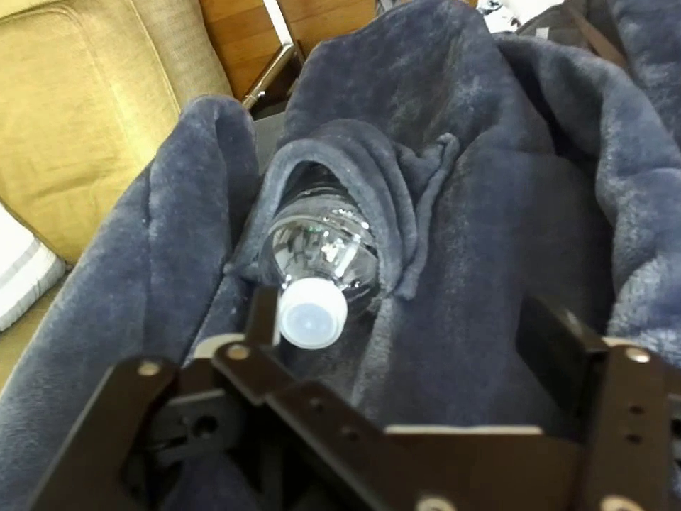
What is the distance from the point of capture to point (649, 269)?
20.8 cm

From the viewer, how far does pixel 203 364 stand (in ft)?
0.395

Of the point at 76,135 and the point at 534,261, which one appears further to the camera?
the point at 76,135

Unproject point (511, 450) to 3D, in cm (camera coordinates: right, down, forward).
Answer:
(3.0, 3.5, 9.5)

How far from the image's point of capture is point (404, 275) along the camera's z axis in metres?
0.238

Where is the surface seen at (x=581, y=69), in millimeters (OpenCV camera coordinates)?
(140, -109, 317)

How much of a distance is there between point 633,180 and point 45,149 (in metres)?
0.969

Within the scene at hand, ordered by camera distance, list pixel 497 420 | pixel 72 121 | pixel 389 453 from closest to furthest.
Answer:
pixel 389 453, pixel 497 420, pixel 72 121

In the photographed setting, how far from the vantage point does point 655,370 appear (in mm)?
118

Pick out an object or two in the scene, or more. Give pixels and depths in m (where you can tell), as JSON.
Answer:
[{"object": "bottle", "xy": [323, 242]}, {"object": "coat", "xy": [497, 234], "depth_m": 0.258}]

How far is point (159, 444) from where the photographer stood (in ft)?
0.355

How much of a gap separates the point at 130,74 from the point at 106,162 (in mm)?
164

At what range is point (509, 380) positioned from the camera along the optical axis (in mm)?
201

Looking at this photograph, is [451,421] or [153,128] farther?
[153,128]

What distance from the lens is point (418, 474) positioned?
76mm

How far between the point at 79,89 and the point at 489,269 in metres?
0.818

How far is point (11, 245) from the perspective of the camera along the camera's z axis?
1.068 m

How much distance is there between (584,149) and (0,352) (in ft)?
3.889
